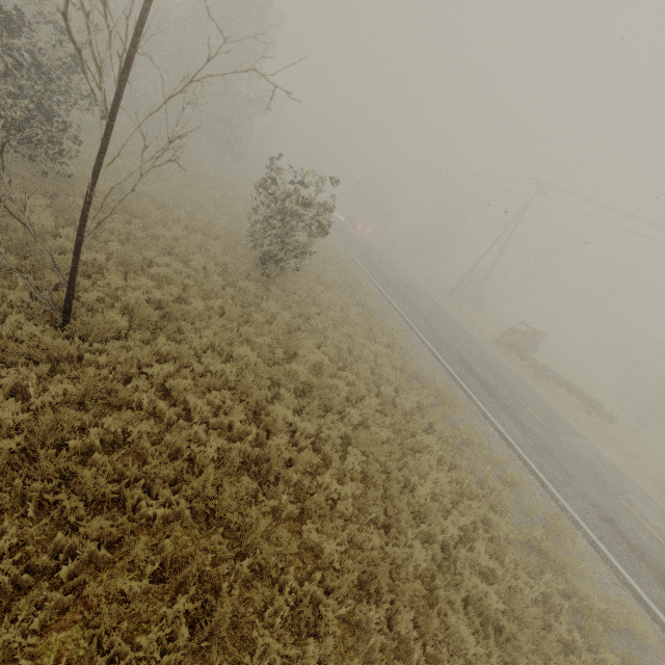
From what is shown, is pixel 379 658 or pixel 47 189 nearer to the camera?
pixel 379 658

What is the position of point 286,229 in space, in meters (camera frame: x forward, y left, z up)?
(13.36, 1.86, 4.15)

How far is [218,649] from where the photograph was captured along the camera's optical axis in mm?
3779

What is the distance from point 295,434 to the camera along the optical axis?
723 cm

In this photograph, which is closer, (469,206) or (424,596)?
(424,596)

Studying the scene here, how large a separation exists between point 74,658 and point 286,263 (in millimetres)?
11593

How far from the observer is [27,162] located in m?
12.8

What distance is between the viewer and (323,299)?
15.2 metres

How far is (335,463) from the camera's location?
7.25 metres

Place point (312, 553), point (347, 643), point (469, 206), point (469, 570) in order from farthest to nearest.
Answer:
point (469, 206), point (469, 570), point (312, 553), point (347, 643)

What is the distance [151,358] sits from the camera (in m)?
7.01

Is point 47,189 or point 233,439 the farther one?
point 47,189

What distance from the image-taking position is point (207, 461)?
5789 mm

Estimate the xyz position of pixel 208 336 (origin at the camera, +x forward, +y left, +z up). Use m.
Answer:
(9.27, 3.46, -0.10)

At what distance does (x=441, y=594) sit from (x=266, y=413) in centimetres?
480

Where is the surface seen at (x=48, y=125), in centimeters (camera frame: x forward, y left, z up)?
(1082, 925, 675)

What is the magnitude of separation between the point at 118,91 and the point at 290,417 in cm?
664

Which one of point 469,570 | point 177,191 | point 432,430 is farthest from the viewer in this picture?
point 177,191

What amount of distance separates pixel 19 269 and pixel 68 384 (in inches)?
188
